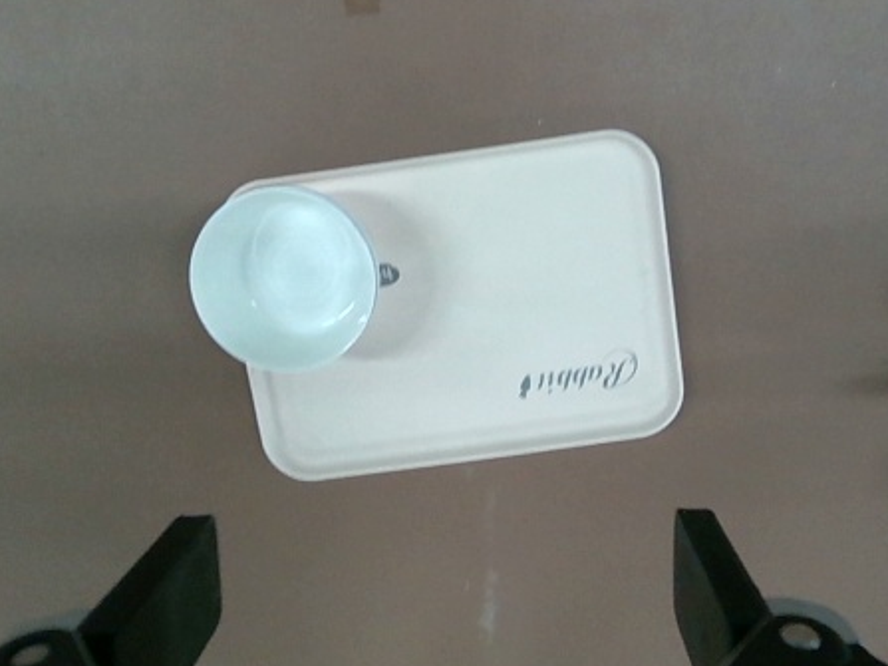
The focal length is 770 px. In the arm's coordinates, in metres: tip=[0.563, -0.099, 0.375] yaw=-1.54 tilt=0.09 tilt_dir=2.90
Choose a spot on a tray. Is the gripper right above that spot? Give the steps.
Tray: pixel (513, 327)
Where the gripper would land: (497, 231)
Error right in the image ≈ 0.011 m
Error up in the image ≈ -0.069 m
Image right, in the arm's axes = (cos(yaw), sin(yaw)) = (cos(-1.54), sin(-1.54)) = (0.031, -1.000)
Image up, in the arm's axes = (-sin(yaw), cos(yaw)) = (1.000, 0.031)
Move = error right × image right + error up × image up = 0.011 × (0.031, -1.000) + (-0.069) × (1.000, 0.031) = (-0.069, -0.013) m
Goal = tip + move = (0.563, -0.099) + (-0.069, -0.013) = (0.494, -0.112) m
Distance to move = √((-0.069)² + (-0.013)²) = 0.070 m
Lined up (within 0.02 m)? 0.070 ≥ 0.02, so no
